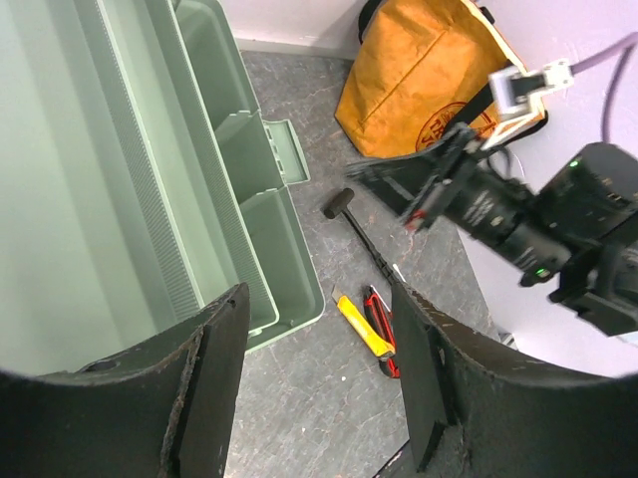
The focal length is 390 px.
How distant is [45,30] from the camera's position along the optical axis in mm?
246

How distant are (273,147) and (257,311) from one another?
0.228 m

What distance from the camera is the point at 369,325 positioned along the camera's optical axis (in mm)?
633

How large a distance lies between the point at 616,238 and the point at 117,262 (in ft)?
1.141

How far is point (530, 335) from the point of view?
90.4 centimetres

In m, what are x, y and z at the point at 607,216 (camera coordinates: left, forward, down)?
(-0.198, 0.271, -0.016)

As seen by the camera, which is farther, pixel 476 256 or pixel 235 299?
pixel 476 256

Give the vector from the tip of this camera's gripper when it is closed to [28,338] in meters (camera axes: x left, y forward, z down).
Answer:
(0.156, 0.057, 0.033)

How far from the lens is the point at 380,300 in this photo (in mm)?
671

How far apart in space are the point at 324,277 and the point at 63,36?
1.491 feet

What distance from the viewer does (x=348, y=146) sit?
2.443 feet

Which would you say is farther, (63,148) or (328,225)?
(328,225)

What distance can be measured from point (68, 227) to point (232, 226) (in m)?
0.142

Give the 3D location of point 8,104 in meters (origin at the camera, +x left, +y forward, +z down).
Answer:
(0.186, 0.227, -0.080)

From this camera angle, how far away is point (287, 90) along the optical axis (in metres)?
0.684

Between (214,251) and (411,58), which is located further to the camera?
(411,58)

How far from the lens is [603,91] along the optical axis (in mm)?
693

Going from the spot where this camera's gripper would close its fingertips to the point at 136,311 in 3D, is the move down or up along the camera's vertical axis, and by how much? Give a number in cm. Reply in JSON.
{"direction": "down", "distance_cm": 2.4}

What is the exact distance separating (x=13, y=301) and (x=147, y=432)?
0.200m

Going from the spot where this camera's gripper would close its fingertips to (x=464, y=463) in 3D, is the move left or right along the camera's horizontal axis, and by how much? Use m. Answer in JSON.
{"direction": "right", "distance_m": 0.029}

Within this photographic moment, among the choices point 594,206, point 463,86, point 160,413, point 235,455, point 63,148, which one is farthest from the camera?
point 463,86

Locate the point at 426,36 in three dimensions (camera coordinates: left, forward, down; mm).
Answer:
(-175, 670, -353)

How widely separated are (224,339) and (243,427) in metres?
0.430

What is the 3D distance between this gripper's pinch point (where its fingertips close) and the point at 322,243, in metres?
0.492

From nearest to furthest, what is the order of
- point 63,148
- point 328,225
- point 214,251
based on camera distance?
point 63,148 < point 214,251 < point 328,225

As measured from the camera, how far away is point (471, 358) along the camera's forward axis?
7.6cm

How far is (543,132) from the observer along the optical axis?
77.4 cm
